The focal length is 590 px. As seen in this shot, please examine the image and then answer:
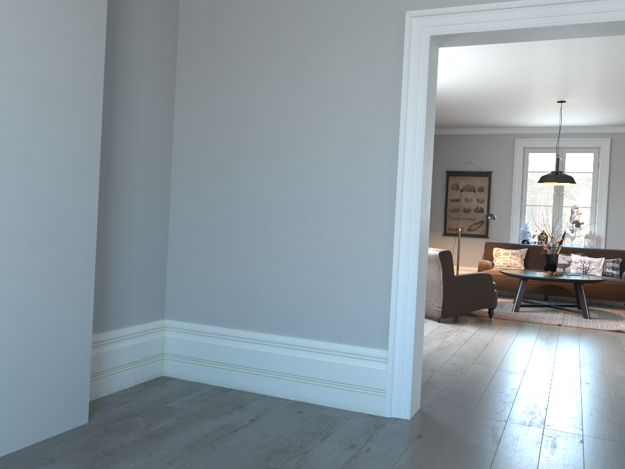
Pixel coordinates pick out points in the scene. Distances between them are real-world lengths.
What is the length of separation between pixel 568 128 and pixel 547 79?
328 cm

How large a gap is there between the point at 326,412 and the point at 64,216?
66.7 inches

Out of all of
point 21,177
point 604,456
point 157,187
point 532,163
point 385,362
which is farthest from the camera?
point 532,163

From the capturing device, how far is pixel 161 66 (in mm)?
3695

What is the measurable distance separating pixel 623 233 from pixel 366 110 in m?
7.46

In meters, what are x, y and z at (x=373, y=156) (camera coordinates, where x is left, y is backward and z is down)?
(-0.34, -3.28, -0.44)

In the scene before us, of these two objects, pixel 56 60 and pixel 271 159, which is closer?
pixel 56 60

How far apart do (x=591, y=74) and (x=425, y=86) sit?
399cm

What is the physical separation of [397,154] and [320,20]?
0.92 m

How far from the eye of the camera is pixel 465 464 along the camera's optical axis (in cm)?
263

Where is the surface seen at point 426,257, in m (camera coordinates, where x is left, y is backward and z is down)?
(-0.65, -3.34, 0.13)

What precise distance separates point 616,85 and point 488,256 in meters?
3.50

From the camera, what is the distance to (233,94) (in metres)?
3.65

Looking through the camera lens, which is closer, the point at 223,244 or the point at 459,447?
the point at 459,447

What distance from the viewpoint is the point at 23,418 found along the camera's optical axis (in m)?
2.58

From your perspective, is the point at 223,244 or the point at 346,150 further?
the point at 223,244

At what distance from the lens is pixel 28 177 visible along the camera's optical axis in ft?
8.29

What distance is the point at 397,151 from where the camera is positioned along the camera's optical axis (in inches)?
127

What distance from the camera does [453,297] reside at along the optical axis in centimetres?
637

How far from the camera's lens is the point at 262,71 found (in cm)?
356

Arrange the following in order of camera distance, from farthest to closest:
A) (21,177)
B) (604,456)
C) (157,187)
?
1. (157,187)
2. (604,456)
3. (21,177)

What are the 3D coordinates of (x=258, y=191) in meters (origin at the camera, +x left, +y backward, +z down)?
(0.32, -3.58, -0.26)

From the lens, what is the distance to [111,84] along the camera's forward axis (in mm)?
3313
